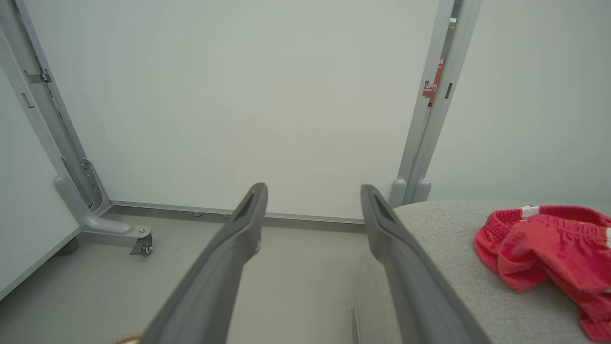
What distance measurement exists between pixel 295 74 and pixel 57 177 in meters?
0.671

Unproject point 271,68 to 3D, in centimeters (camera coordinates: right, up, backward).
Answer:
(-7.6, 23.9, -54.4)

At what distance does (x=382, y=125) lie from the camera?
1.933 feet

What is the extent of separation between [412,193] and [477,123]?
0.241m

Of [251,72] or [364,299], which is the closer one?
[364,299]

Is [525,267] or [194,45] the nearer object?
[525,267]

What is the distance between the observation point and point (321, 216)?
0.741 m

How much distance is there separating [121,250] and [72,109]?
1.415ft

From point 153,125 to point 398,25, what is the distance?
0.655 metres

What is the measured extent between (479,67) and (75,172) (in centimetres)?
110.6

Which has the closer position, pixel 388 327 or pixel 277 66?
pixel 388 327

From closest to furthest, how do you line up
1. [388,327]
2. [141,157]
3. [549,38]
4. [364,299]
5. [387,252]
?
[387,252], [388,327], [364,299], [549,38], [141,157]

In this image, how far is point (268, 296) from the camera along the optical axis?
1.918 ft

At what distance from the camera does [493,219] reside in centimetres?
28.0

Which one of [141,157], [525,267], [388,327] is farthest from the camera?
[141,157]

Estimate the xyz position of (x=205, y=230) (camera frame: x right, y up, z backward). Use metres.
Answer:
(-0.332, -0.199, -0.784)

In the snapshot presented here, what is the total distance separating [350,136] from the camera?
1.998ft

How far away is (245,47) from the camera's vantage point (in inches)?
20.67

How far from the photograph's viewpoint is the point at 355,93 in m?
0.558

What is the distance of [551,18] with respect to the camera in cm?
44.7

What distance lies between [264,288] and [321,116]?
18.38 inches

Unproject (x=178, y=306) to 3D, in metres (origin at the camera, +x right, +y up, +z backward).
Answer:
(-0.032, -0.034, -0.058)

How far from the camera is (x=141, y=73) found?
1.862 ft
